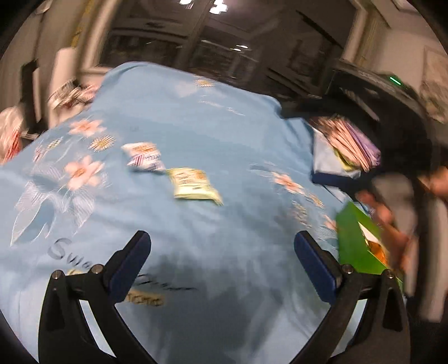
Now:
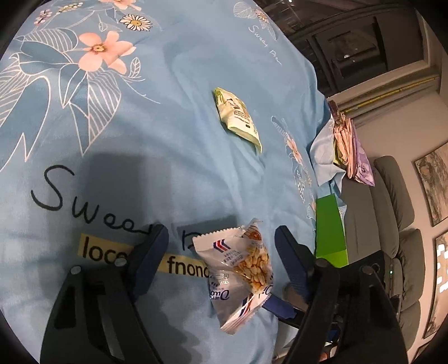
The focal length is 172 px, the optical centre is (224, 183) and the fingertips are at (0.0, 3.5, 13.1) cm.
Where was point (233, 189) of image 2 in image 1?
[186, 242]
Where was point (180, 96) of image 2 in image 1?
[136, 188]
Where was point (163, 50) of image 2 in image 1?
[125, 157]
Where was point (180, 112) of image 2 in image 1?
[137, 199]
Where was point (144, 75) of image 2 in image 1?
[111, 181]
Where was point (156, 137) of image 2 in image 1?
[118, 220]
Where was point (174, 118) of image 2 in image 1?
[131, 205]
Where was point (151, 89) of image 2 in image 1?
[115, 189]
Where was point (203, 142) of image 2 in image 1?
[154, 215]
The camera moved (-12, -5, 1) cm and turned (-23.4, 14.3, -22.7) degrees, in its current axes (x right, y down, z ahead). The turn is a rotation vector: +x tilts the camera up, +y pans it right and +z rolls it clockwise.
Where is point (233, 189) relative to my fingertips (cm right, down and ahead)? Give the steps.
Same point in image 1: (186, 242)
Lens distortion: small
With the camera's turn undone = (186, 242) rotated by (23.4, -14.3, 22.7) degrees = (133, 144)
Shift in x = 133 - 233 = -100 px
Pixels from centre = 133 - 224 = -91 px
Depth = (focal length * move right - pixels from centre * move ahead) / shift = (172 * (-12) - (-91) * 1) / (-100) = (-2064 - (-91)) / (-100) = -1973 / (-100) = 19.7 cm
Right of the camera = (x - centre x) * depth / focal length = (233 - 224) * 19.7 / 172 = 1.0 cm
Down from the camera = (y - centre y) * depth / focal length = (189 - 183) * 19.7 / 172 = 0.7 cm
Offset = (right, down, depth) - fingertips = (1.0, 0.7, 19.7) - (0.0, 3.5, 13.1) = (1.0, -2.8, 6.6) cm
Would the fingertips close on that exact spot? no
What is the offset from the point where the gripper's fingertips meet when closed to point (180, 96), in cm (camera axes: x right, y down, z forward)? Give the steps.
Same point in image 1: (136, 188)
Lens distortion: too large to triangulate
Depth by eye ≈ 17.8 cm
Right of the camera ≈ -5.1 cm
Down from the camera ≈ -10.1 cm
Offset = (right, down, depth) - fingertips = (-5.1, -10.1, 17.8) - (0.0, 3.5, 13.1) = (-5.1, -13.6, 4.7) cm
Would the fingertips close on that exact spot? no
